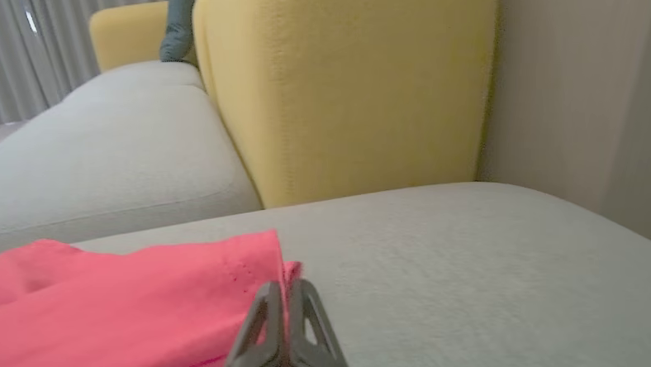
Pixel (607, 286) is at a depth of 27.9 centimeters.
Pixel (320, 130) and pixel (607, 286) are 34.4 centimeters apart.
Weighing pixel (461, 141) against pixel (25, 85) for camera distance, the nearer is pixel (461, 141).
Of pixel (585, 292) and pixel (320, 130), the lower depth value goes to pixel (585, 292).
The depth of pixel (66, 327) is 14.6 centimeters.
